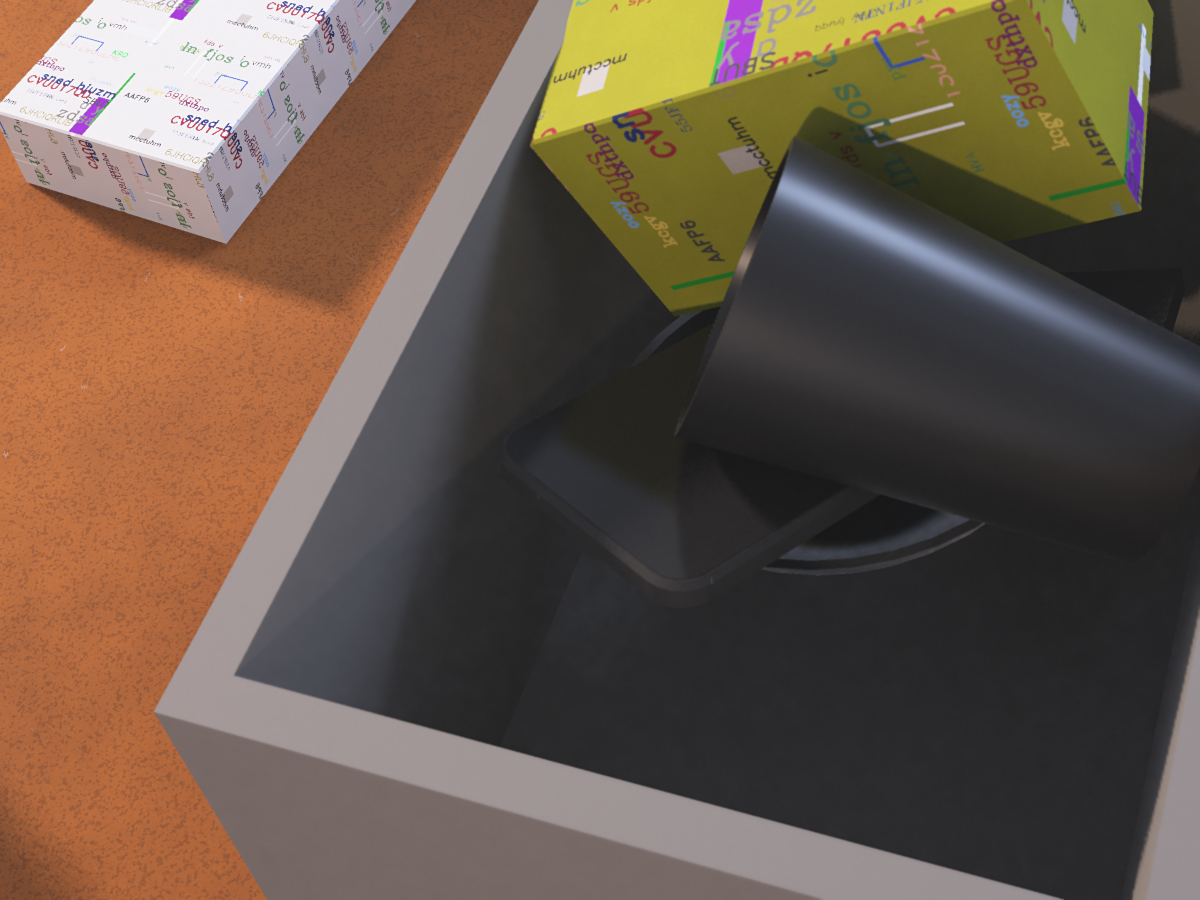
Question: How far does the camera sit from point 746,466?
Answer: about 0.434 meters

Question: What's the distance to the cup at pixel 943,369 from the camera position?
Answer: about 0.390 meters

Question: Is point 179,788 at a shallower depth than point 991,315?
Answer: no

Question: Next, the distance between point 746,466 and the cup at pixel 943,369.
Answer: about 0.061 meters

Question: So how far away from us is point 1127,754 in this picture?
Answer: about 0.524 meters

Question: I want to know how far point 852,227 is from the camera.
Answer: about 0.392 meters

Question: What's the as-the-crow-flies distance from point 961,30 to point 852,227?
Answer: about 0.050 meters

